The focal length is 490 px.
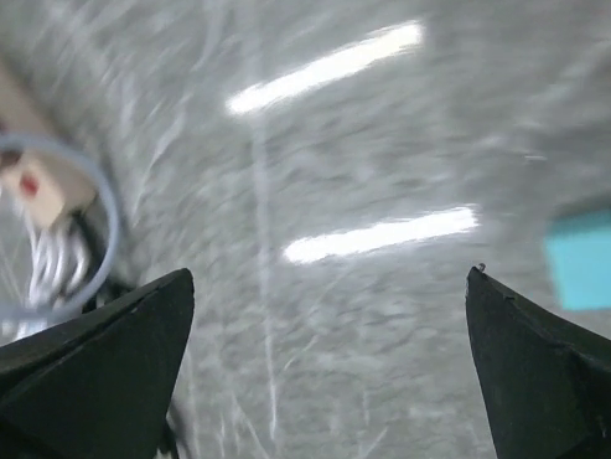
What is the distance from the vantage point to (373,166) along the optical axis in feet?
0.874

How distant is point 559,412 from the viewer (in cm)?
7.8

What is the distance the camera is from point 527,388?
3.68 inches

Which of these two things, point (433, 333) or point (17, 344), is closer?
point (17, 344)

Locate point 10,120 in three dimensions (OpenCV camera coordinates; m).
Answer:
(-0.208, -0.077, 0.358)

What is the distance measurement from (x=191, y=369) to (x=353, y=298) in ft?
0.580

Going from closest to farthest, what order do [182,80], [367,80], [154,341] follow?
[154,341], [367,80], [182,80]

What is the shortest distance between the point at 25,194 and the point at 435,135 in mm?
302

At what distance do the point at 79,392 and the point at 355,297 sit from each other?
0.225 metres

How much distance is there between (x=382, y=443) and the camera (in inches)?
13.47

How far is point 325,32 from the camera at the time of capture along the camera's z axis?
25.1 cm

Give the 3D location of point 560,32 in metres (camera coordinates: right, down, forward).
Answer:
(0.111, -0.086, 0.201)

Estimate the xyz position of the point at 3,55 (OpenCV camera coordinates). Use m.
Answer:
(-0.223, -0.129, 0.373)

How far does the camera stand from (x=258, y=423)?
0.397 metres

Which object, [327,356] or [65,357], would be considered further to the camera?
[327,356]

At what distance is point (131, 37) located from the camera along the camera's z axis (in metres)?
0.311

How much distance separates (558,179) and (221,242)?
216mm

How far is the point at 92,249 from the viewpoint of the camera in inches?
15.09

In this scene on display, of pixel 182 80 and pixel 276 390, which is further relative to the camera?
pixel 276 390

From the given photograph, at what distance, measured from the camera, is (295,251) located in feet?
1.028

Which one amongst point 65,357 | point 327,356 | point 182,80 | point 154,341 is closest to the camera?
point 65,357

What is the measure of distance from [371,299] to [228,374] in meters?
0.152
